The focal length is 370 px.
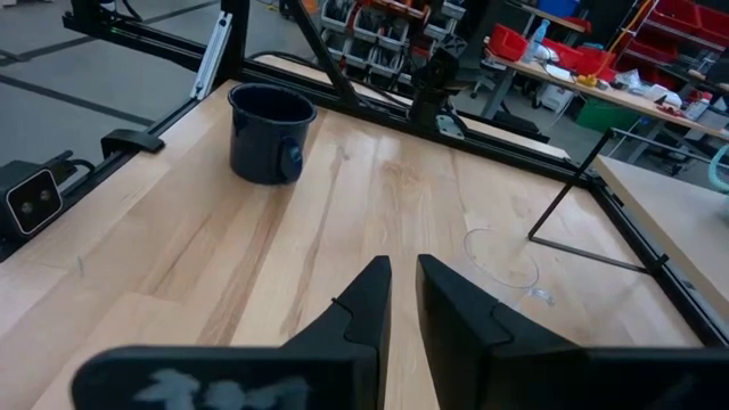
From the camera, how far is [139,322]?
273mm

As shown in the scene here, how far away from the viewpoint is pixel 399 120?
0.677 metres

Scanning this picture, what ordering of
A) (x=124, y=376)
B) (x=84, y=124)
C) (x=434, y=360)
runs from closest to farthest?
(x=124, y=376) → (x=434, y=360) → (x=84, y=124)

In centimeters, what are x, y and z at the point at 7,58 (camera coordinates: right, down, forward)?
(-191.7, -79.2, 195.6)

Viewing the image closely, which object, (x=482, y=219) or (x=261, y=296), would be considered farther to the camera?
(x=482, y=219)

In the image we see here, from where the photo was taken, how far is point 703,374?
0.034 m

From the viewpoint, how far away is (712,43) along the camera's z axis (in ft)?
11.945

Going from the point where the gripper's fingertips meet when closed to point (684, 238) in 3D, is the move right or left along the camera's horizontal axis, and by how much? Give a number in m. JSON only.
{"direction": "right", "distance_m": 0.270}

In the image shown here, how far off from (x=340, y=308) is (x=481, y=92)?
12.854 feet

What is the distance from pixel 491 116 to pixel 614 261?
2.234 metres

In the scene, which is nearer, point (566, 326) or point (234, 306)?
point (234, 306)

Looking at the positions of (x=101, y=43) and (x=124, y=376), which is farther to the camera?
(x=101, y=43)

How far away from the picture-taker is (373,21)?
2042mm

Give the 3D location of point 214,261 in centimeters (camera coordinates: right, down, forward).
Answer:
(-13.9, 5.0, 33.7)

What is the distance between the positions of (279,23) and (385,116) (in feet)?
10.816

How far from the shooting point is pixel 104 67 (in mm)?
2191

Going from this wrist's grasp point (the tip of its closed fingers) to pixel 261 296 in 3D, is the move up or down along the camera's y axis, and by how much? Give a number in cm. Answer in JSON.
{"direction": "down", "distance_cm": 6.0}

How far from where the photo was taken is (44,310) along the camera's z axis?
10.28 inches

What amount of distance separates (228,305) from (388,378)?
14.5 cm

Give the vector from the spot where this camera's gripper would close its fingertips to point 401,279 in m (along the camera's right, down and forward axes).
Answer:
(0.027, 0.058, 0.279)

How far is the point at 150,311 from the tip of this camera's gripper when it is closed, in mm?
256

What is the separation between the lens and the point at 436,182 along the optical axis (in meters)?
0.574

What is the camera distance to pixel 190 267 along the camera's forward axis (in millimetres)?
324

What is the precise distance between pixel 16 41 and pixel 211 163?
8.681 feet

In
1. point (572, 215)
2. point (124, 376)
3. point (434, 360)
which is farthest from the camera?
point (572, 215)

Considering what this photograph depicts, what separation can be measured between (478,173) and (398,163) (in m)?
0.158

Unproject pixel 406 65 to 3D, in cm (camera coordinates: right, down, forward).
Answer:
(23.8, -83.7, 217.6)
